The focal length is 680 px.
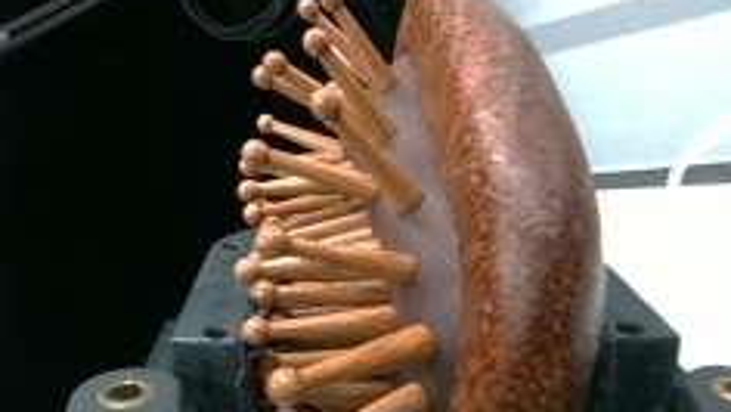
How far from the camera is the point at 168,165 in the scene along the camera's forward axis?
1377mm

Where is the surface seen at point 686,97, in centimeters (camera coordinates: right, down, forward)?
(67.1, -22.6, 145.3)

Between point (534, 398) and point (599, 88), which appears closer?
point (534, 398)

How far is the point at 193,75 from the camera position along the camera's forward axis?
4.625ft

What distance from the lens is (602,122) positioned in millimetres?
1611

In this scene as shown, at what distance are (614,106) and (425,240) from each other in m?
1.603

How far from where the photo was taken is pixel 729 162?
1480mm

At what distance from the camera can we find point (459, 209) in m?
0.075

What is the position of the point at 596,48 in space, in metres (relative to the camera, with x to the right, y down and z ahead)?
(0.504, -0.345, 1.518)

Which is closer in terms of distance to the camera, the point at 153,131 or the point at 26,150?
the point at 26,150

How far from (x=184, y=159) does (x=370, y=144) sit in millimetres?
1363

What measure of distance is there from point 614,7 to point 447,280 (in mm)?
1511

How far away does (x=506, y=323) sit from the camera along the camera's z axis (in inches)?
2.67

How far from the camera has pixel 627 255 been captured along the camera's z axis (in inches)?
17.38

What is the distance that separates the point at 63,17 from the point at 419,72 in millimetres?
1248

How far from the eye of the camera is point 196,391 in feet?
0.256

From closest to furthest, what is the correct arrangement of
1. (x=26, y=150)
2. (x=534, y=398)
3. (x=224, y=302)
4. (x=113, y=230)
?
(x=534, y=398)
(x=224, y=302)
(x=26, y=150)
(x=113, y=230)

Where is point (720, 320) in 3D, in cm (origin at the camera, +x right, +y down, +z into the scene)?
(18.3, 6.0, 35.3)

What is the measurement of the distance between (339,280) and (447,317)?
1.7 cm

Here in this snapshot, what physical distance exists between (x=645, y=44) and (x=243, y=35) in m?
0.848

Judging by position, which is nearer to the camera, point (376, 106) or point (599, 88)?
point (376, 106)

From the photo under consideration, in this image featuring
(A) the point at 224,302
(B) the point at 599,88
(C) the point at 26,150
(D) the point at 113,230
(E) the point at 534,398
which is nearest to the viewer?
(E) the point at 534,398

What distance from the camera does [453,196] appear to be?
7.7cm
